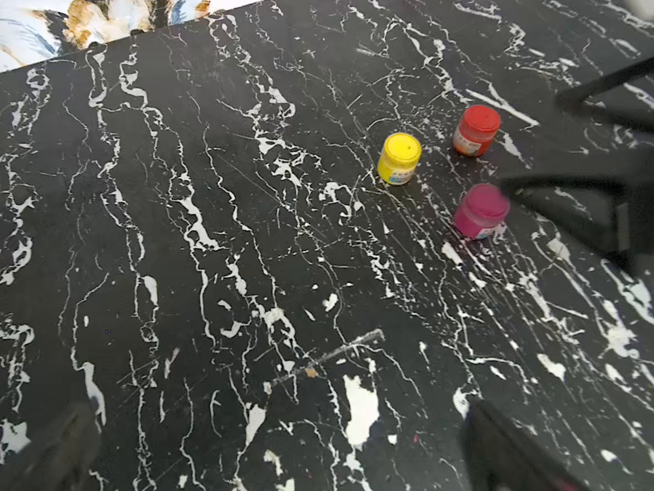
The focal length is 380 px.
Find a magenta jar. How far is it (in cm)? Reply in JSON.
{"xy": [477, 220], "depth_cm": 30.2}
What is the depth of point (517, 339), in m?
0.28
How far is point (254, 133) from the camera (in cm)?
39.3
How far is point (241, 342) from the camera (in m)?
0.29
